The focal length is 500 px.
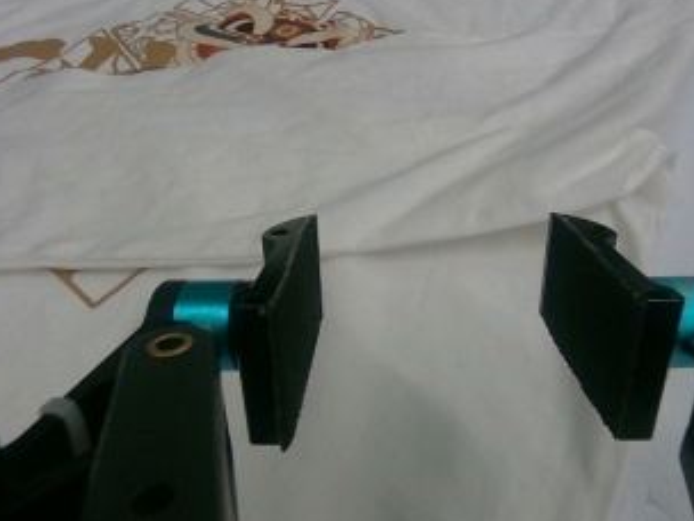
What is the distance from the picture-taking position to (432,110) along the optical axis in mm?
226

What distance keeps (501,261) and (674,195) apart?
9.1 cm

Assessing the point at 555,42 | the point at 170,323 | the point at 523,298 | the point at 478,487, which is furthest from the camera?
the point at 555,42

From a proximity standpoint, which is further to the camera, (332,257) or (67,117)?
(67,117)

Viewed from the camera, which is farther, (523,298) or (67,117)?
(67,117)

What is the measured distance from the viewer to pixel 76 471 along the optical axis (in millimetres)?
63

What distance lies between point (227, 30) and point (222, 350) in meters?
0.27

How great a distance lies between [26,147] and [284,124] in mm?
116

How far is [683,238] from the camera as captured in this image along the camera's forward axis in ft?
0.60

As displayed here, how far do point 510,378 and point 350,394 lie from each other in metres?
0.05

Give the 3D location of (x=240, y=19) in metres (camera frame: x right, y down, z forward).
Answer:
(-0.065, -0.149, 0.309)

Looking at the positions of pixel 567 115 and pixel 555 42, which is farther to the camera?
pixel 555 42

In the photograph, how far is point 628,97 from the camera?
0.22m

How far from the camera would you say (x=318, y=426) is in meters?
0.14

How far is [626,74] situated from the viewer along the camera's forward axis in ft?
0.83

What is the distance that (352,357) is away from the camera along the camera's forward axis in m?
0.15

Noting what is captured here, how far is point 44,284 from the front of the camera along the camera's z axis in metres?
0.18

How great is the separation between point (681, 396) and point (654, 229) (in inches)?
2.91

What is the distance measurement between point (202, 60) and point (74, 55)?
0.07 meters

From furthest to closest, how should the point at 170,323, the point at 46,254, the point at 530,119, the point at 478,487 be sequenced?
the point at 530,119, the point at 46,254, the point at 478,487, the point at 170,323

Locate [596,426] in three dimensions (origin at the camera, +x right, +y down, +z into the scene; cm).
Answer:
(6.9, 4.5, 13.1)

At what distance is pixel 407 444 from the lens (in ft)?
0.44

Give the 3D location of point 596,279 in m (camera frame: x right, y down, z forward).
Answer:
(0.045, 0.003, 0.086)
